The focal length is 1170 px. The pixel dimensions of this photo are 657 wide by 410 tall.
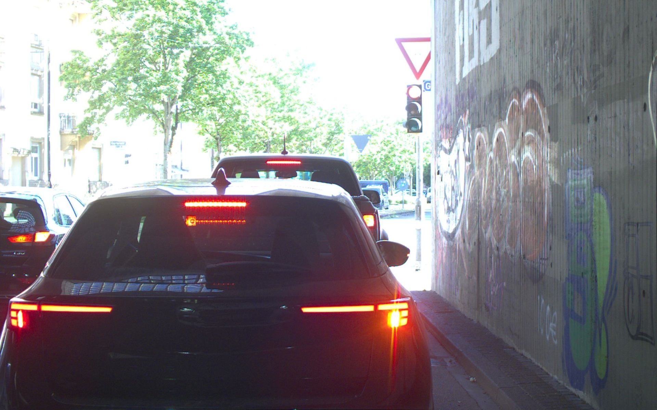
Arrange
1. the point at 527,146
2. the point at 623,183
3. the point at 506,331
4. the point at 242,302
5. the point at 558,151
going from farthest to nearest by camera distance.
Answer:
the point at 506,331
the point at 527,146
the point at 558,151
the point at 623,183
the point at 242,302

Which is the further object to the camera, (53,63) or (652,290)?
(53,63)

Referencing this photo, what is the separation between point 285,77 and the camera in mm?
78072

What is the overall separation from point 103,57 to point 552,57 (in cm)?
5701

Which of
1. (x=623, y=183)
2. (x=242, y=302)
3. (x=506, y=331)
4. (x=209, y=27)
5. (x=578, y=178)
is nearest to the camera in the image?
(x=242, y=302)

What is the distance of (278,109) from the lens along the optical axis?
76.2 meters

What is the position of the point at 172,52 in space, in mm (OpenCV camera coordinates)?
(-7415, -7168, 56746)

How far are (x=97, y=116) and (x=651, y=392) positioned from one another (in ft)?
177

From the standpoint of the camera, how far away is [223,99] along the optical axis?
60.7 m

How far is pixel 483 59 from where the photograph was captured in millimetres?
12187

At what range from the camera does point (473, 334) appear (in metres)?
11.3

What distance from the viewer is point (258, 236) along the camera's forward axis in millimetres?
4645

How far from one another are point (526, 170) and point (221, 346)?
6.06 meters

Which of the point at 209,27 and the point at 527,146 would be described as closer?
the point at 527,146

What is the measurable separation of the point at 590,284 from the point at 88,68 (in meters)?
51.3

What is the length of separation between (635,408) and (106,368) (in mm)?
3613

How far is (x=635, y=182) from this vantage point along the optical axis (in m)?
6.61

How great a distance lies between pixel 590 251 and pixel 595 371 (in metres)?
0.77

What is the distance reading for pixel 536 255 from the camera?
30.8ft

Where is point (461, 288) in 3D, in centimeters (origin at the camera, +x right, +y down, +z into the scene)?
(158, 103, 1374)

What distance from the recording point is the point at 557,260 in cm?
867

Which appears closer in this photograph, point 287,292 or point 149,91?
point 287,292

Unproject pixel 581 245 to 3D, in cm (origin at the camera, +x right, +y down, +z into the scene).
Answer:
(171, 30, 787)
